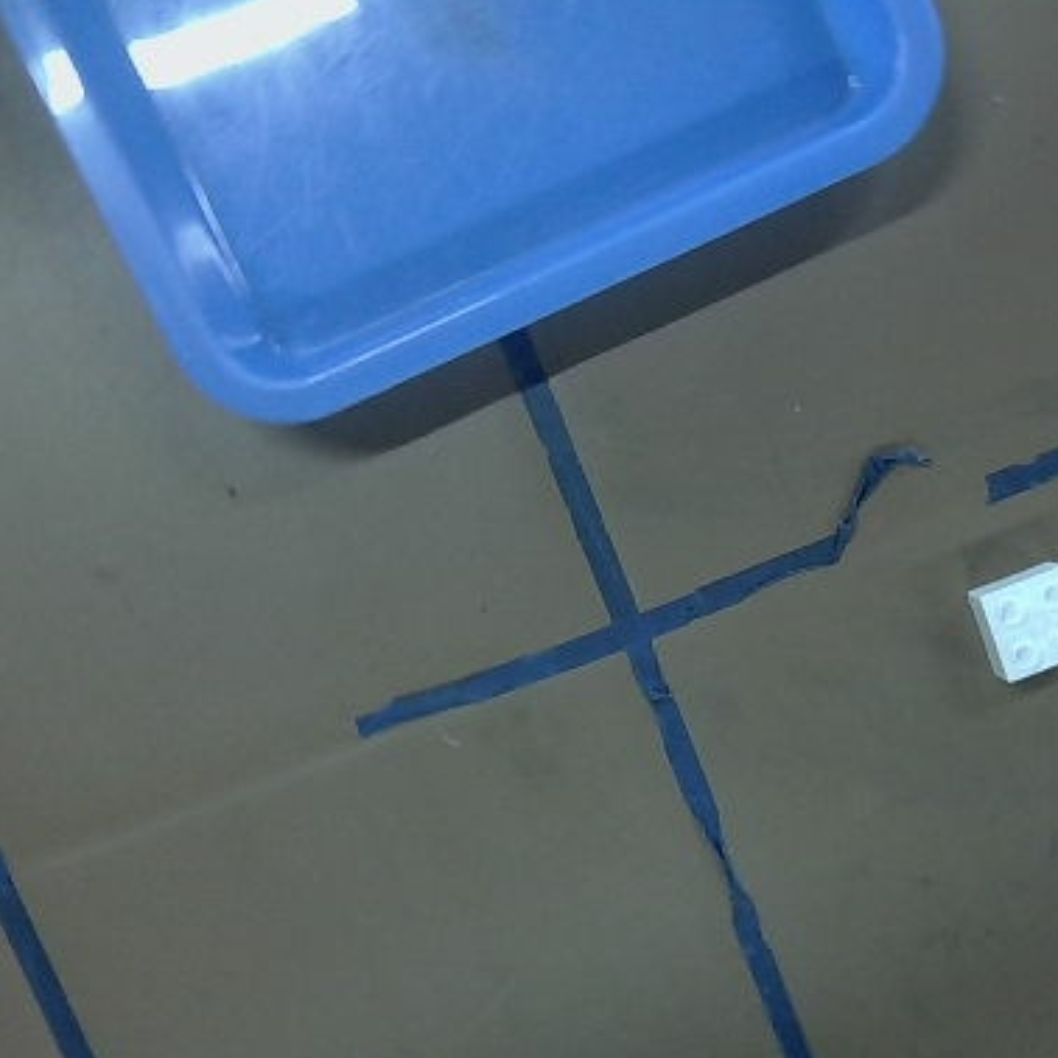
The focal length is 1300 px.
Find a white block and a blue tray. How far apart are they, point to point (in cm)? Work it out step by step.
White block: at (1031, 614), depth ≈ 44.4 cm
Blue tray: at (359, 172), depth ≈ 43.4 cm
Offset across the image ≈ 27.0 cm
Depth offset = 44.4 - 43.4 = 1.0 cm
Total distance = √(offset across the image² + depth offset²) = √(27.0² + 1.0²) = 27.0 cm
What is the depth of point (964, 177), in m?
0.444
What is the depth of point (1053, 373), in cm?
45.3
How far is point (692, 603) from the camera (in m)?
0.456
